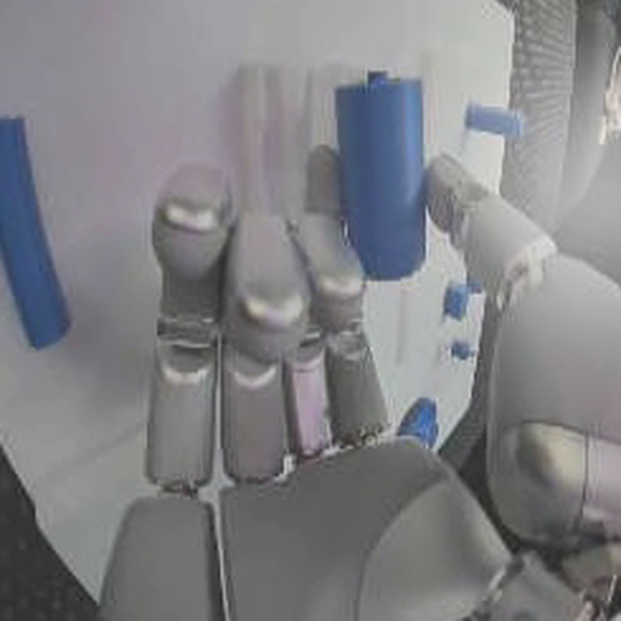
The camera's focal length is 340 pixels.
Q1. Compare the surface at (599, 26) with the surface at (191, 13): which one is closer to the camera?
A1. The surface at (191, 13), by the look of it.

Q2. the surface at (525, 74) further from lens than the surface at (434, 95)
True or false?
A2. true

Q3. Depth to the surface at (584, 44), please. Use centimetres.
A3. Roughly 75 centimetres.

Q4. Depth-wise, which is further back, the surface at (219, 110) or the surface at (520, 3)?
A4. The surface at (520, 3) lies farther out.

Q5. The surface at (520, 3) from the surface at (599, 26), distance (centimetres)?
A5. Roughly 103 centimetres.

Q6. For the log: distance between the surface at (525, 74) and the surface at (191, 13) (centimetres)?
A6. About 35 centimetres, straight-line.

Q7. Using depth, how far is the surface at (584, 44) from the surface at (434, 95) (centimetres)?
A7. Roughly 121 centimetres in a straight line.

